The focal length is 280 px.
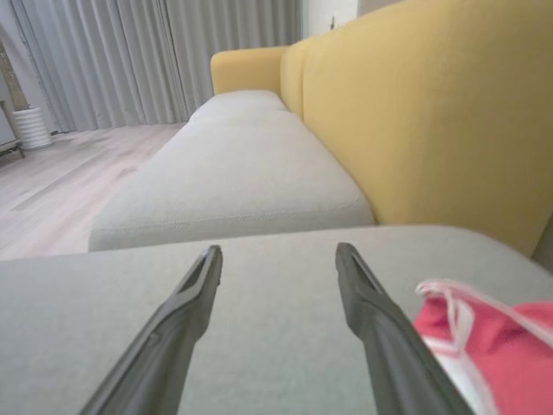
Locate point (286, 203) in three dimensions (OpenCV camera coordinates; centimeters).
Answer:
(1.9, -0.6, 53.2)

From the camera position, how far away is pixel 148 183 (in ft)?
2.062

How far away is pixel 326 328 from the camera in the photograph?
0.743ft

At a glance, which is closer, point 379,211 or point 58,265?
point 58,265

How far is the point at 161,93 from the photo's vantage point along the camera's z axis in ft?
10.658

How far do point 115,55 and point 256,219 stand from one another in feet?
11.295

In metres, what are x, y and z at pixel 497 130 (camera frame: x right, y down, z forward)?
(0.337, -0.117, 0.438)

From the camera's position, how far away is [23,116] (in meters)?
2.524

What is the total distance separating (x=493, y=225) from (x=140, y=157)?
7.297 ft

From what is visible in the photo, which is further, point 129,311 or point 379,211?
point 379,211

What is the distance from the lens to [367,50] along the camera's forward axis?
0.633 m

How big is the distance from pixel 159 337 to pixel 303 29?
3337 mm

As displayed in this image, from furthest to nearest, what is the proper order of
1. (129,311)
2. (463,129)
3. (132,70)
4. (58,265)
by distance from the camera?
(132,70), (463,129), (58,265), (129,311)

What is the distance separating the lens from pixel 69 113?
327.5 cm

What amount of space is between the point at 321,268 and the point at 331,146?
0.691 m

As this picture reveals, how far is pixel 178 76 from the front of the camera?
319.0 centimetres

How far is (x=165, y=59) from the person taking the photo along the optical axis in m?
3.108

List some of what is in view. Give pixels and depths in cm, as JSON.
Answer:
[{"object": "garment", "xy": [528, 352], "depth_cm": 14.8}, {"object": "yellow backrest", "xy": [442, 116], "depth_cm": 43.6}]
